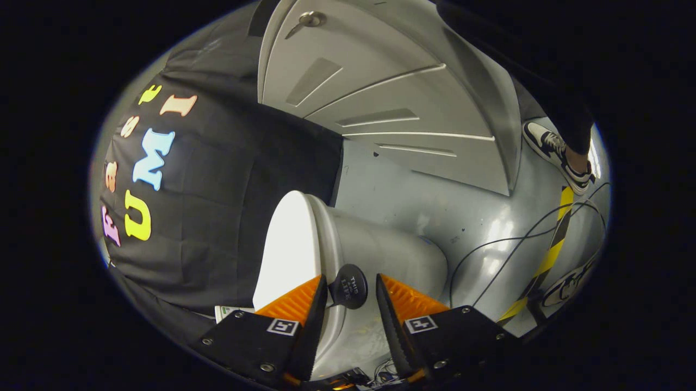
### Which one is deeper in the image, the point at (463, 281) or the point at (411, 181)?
The point at (411, 181)

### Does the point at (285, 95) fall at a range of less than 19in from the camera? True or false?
True

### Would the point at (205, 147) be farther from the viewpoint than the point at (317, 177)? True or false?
False

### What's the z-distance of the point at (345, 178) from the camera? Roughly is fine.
42in

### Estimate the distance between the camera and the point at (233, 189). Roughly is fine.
31in

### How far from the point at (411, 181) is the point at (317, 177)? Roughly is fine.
26in

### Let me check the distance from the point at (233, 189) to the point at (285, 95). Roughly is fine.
30in

